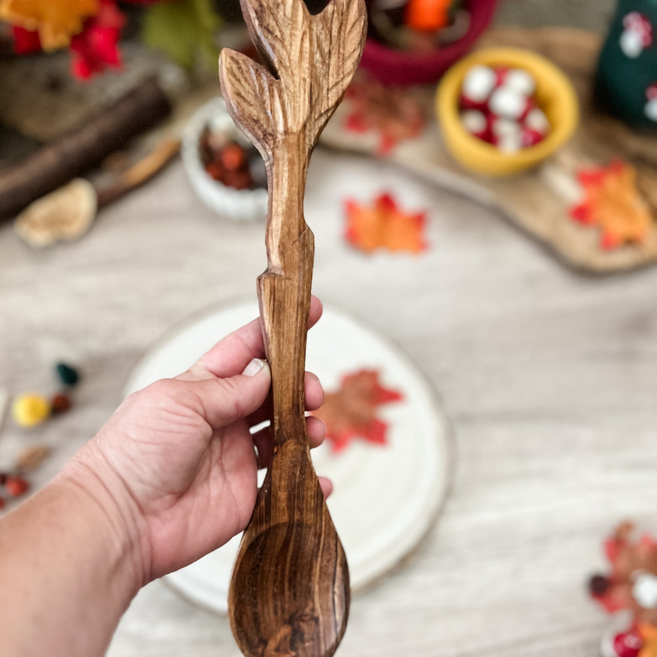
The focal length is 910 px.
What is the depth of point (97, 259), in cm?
80.8
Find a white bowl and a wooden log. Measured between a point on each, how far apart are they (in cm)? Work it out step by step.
White bowl: pixel (204, 180), depth ≈ 78.9 cm
Wooden log: pixel (56, 161), depth ≈ 81.0 cm
Difference in the image plane ≈ 13.5 cm
Depth difference = 81.0 - 78.9 = 2.1 cm
Distance = √(difference in the image plane² + depth difference²) = √(13.5² + 2.1²) = 13.7 cm
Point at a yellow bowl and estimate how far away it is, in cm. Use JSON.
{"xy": [546, 99], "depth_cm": 79.5}
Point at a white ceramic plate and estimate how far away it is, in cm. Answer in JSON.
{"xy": [358, 472], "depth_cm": 72.4}
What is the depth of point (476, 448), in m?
0.751
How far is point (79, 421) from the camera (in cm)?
75.3
